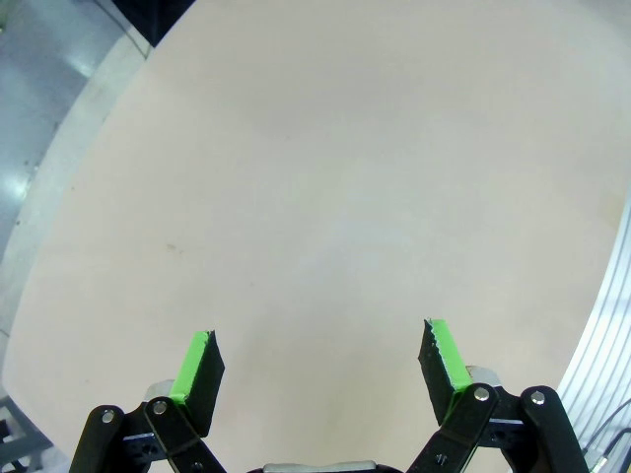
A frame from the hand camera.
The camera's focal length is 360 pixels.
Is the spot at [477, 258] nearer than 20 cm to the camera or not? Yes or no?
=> No
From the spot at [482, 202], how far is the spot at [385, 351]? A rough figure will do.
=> 18 cm
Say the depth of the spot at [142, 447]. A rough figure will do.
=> 8 cm
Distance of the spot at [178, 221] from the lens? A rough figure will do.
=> 35 cm
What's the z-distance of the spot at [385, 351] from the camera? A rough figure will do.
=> 32 cm
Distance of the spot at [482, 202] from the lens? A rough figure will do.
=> 33 cm
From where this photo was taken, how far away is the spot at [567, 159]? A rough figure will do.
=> 33 cm
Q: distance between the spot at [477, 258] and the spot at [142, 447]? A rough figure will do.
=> 32 cm
